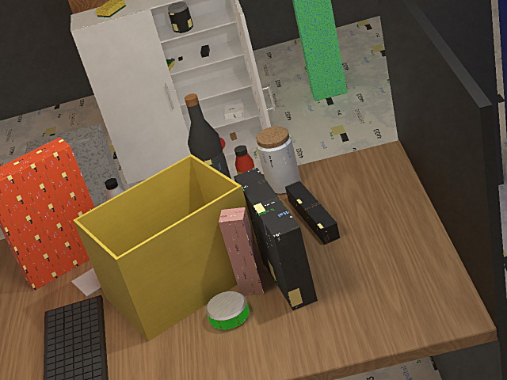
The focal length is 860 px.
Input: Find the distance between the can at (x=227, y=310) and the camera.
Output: approx. 1.74 meters
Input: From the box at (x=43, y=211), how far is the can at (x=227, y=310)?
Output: approx. 0.50 meters
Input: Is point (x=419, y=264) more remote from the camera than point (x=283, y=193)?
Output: no
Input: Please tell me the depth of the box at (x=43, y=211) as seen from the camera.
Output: approx. 1.93 meters
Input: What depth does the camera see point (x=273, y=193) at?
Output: approx. 1.76 meters
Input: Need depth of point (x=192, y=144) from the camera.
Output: approx. 2.00 meters
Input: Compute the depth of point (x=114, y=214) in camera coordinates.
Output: approx. 1.84 meters
